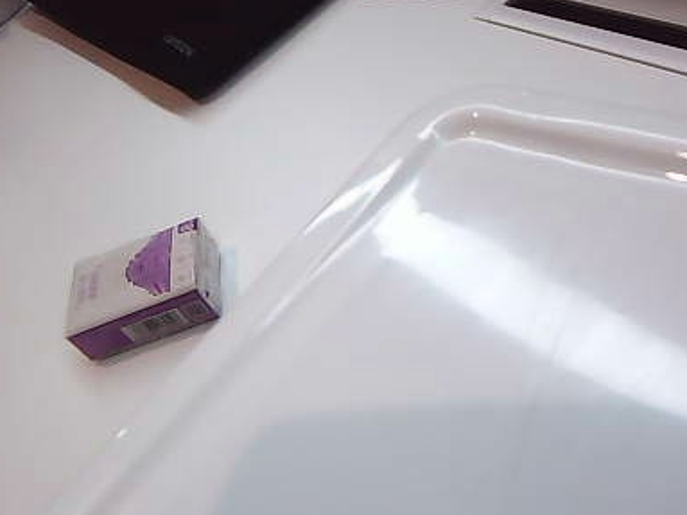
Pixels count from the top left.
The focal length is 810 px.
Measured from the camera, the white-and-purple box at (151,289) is 15 inches away.
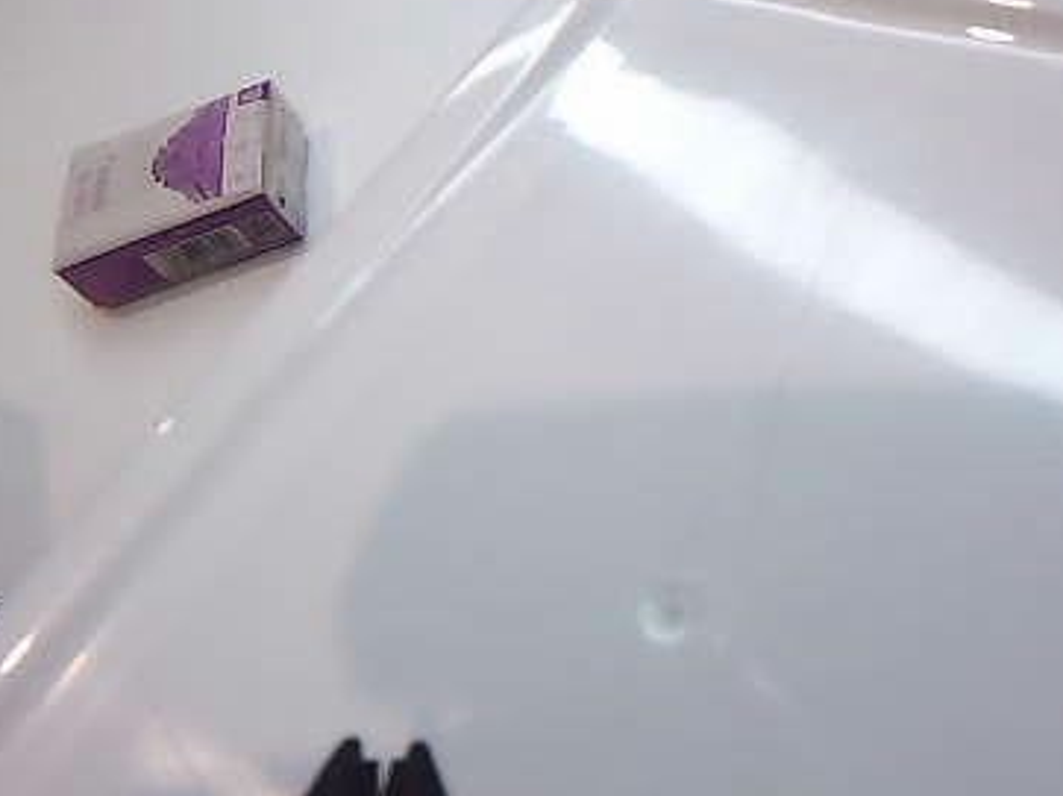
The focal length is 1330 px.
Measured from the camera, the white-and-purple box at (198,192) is 16 inches away.
